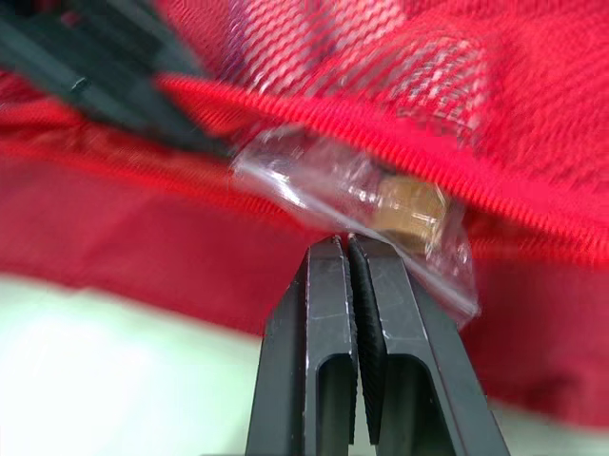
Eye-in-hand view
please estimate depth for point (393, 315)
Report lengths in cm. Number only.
6.3
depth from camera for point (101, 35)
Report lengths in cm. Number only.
9.5
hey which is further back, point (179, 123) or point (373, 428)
point (179, 123)
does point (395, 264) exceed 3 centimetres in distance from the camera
yes
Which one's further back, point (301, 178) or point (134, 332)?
point (134, 332)
